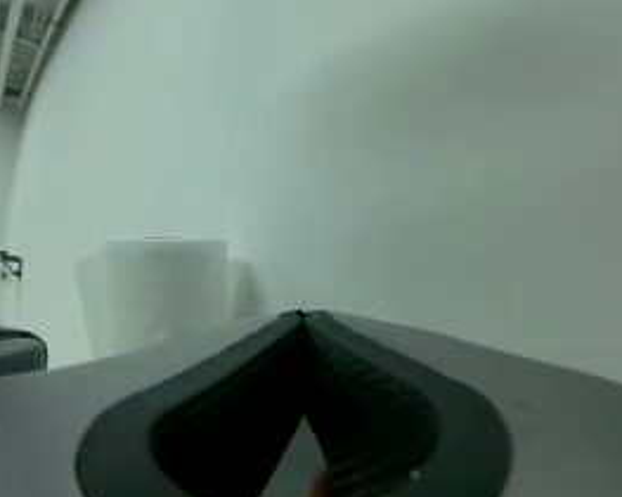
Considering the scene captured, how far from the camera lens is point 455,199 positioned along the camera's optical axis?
0.198 metres

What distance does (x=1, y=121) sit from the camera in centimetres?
298.3

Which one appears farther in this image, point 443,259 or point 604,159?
point 443,259

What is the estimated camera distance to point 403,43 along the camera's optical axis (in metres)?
0.215

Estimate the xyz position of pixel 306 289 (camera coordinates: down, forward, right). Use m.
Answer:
(0.031, 0.273, -0.003)

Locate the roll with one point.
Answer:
[159, 285]

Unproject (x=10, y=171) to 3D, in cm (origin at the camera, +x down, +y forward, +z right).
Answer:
(-60.3, 309.8, -322.3)

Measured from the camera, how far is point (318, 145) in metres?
0.268

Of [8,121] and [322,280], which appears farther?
[8,121]

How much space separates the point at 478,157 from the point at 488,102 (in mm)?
32

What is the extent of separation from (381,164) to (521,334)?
0.130 meters

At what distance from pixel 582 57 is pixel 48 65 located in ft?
10.283

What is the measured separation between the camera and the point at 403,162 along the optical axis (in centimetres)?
22.0

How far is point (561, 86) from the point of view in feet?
0.501

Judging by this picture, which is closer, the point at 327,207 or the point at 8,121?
the point at 327,207

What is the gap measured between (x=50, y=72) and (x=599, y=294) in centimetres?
271.2

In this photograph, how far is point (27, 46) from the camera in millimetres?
2083

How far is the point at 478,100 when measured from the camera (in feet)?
0.603
